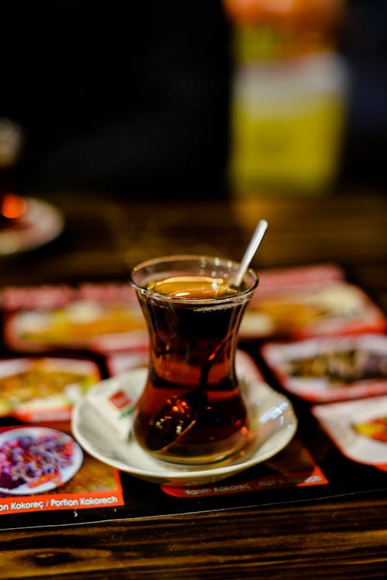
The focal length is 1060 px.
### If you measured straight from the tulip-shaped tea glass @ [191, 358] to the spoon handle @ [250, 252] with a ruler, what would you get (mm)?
57

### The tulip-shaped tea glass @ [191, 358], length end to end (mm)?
97

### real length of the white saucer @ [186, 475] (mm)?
101

